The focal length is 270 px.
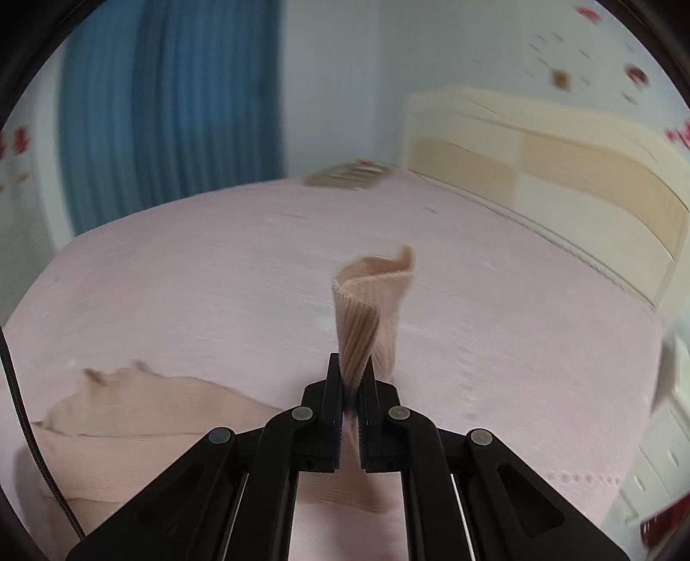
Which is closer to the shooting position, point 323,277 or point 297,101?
point 323,277

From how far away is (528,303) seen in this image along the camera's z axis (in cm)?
49.7

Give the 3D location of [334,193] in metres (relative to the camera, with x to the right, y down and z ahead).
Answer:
(-0.071, -0.430, 1.094)

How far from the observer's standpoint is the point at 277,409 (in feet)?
0.993

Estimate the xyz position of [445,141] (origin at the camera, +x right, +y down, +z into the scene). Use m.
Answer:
(0.497, -0.800, 1.175)

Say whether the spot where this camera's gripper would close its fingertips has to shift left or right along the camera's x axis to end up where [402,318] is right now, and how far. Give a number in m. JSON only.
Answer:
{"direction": "right", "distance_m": 0.089}

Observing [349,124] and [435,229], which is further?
[349,124]

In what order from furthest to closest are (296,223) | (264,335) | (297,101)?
(297,101) > (296,223) > (264,335)

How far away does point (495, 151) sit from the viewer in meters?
0.932

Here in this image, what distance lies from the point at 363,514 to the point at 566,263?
36.15 inches

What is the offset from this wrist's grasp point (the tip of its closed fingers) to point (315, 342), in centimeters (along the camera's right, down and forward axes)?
(-5.4, 3.8, 27.3)

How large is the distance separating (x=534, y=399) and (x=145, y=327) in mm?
680

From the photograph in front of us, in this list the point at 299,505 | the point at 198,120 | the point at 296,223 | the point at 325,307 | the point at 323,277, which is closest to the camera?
the point at 299,505

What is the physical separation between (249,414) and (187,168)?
6.223 feet

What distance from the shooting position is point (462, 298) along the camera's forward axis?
19.86 inches

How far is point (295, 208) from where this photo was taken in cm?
92.8

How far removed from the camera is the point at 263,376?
13.57 inches

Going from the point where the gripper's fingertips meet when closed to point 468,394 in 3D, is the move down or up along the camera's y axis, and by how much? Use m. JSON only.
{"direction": "down", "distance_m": 0.101}

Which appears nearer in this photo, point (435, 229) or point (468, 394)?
point (468, 394)

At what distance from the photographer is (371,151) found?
78.73 inches

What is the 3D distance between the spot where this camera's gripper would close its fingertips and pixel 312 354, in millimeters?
265

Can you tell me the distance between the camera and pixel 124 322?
406mm

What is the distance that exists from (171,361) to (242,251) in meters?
0.365

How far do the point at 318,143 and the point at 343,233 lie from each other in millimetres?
1485

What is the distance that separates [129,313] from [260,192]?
2.920 feet

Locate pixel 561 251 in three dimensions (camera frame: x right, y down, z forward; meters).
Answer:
(0.788, -0.159, 0.758)

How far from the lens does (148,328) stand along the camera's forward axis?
1.311ft
